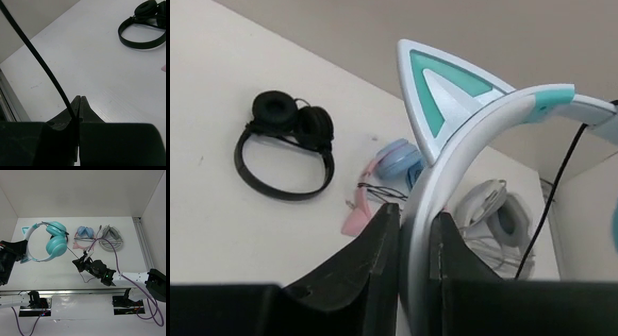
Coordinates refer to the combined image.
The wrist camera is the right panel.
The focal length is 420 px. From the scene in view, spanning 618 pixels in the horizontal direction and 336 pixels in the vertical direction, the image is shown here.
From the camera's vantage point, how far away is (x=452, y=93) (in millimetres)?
160

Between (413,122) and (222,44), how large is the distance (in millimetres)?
675

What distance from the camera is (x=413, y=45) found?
0.166 metres

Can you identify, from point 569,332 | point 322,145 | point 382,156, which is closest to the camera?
point 569,332

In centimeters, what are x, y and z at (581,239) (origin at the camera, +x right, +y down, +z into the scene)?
(49.0, 18.8, 105.0)

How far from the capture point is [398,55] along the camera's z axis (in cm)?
16.5

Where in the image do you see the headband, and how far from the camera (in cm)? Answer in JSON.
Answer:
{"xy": [461, 161], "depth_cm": 14.3}

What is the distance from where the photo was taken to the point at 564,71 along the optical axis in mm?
841

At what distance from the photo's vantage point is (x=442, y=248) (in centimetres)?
10.4

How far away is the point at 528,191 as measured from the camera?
105.3 centimetres

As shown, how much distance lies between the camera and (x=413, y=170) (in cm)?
78.1

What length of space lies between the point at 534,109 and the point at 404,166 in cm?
57.5

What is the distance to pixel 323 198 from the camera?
27.15 inches

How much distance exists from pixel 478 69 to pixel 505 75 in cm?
73.5

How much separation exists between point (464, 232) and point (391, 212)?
0.668 metres

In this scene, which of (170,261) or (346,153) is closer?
(170,261)

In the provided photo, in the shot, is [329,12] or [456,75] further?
[329,12]

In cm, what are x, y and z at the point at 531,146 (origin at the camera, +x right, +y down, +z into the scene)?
(35.2, -5.3, 104.5)
